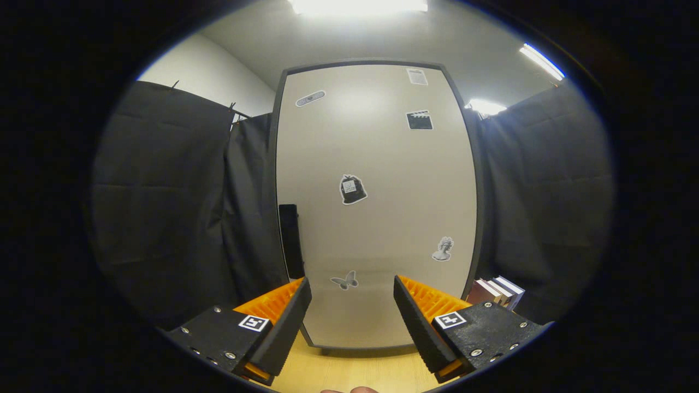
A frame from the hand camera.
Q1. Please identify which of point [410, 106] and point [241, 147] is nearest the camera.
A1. point [410, 106]

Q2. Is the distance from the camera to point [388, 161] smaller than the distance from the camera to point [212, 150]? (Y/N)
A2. Y

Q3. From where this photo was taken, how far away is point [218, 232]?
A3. about 79.3cm

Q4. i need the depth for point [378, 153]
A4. about 21.2cm

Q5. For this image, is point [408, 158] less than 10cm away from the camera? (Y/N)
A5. N

